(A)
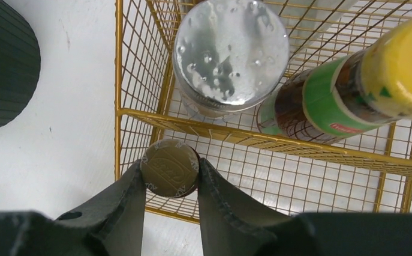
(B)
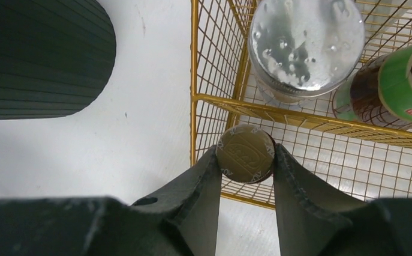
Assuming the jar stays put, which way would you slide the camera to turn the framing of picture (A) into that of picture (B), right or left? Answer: left
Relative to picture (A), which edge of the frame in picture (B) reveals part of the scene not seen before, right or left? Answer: left
